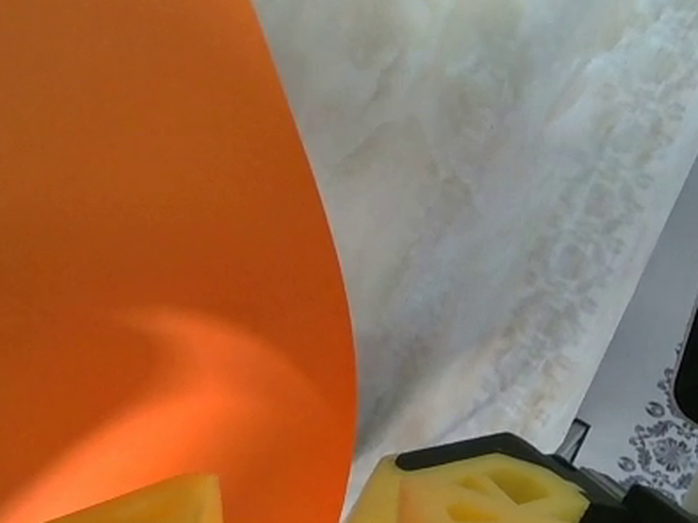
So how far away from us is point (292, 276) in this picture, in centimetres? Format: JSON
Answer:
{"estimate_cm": 12.5}
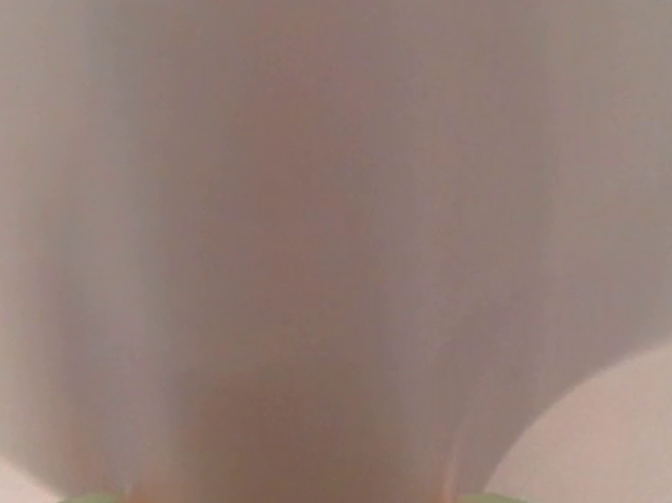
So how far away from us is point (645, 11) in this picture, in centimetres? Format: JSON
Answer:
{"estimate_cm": 8.0}
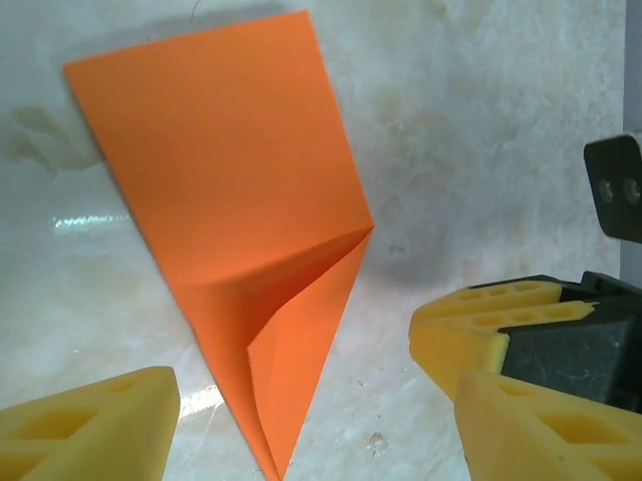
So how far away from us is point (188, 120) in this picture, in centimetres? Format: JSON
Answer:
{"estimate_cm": 15.0}
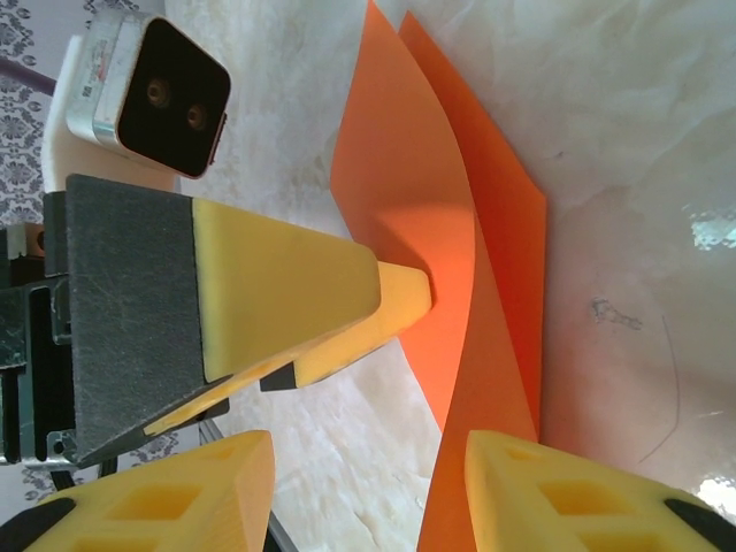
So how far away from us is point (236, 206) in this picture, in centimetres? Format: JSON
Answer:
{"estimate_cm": 39.7}
